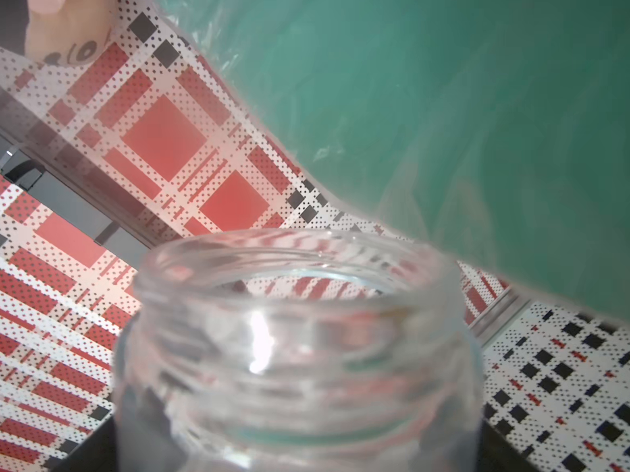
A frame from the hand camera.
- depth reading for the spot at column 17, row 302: 30.5 centimeters
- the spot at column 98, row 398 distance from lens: 37.6 centimeters
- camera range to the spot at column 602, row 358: 48.3 centimeters
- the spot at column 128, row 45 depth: 28.4 centimeters
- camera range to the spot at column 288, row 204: 40.2 centimeters
